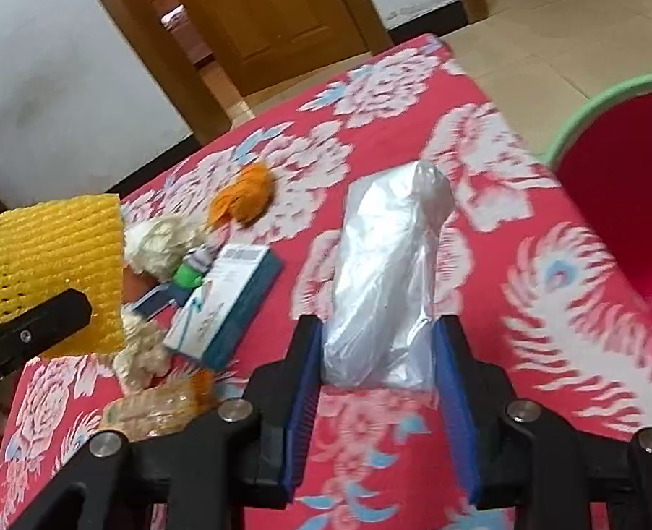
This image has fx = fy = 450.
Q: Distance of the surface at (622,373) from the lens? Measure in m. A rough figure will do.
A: The distance from the camera to the surface at (622,373) is 0.15 m.
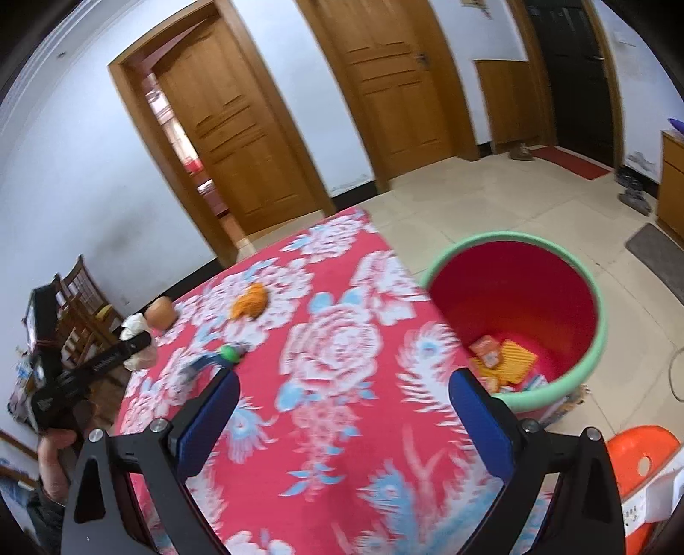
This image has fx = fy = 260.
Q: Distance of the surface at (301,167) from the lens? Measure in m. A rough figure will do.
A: The distance from the camera to the surface at (301,167) is 1.70 m.
